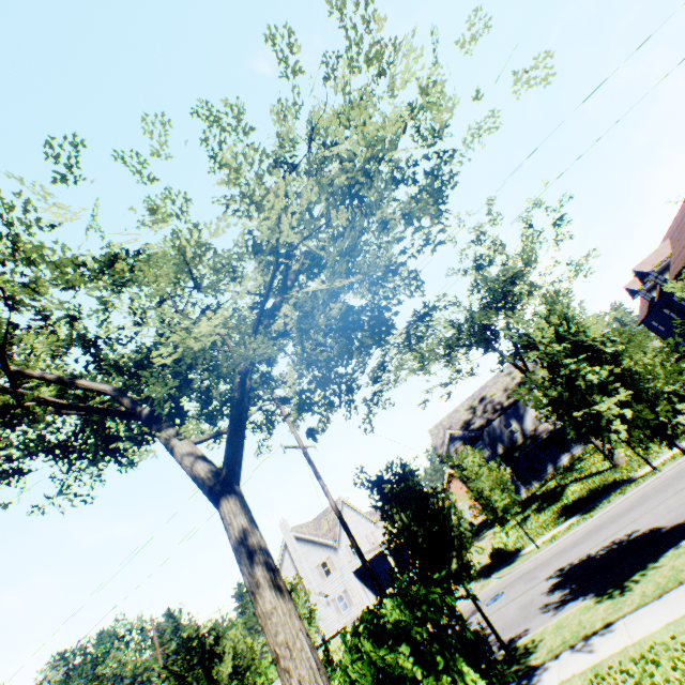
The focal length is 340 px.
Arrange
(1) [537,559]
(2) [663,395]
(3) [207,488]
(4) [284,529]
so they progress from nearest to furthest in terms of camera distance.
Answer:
(3) [207,488] < (2) [663,395] < (1) [537,559] < (4) [284,529]

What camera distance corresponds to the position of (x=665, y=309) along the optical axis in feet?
130

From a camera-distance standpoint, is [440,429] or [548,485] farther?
[440,429]

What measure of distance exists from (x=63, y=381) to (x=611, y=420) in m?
12.9

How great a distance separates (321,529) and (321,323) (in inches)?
1716

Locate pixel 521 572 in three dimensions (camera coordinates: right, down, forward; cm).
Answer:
(884, 1132, 1689)

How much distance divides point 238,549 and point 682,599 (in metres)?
9.15

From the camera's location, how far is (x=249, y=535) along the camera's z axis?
15.1ft

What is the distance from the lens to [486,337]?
99.0 ft

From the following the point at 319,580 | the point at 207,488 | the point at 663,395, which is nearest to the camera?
the point at 207,488

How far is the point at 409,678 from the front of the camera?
568cm

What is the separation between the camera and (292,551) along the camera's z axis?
1569 inches

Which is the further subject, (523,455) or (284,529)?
(284,529)

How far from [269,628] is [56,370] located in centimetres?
928

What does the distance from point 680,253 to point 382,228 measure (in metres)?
39.6

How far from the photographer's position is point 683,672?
5.55 metres

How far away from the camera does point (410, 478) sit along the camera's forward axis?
11.8 metres

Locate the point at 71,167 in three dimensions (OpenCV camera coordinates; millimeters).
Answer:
(-4793, -3092, 6051)

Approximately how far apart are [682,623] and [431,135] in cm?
1045

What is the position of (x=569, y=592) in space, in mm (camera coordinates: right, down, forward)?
(7476, 8215, 11258)

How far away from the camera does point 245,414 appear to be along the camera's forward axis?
5922mm

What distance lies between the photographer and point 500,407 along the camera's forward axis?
1443 inches

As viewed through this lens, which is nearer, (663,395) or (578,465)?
(663,395)
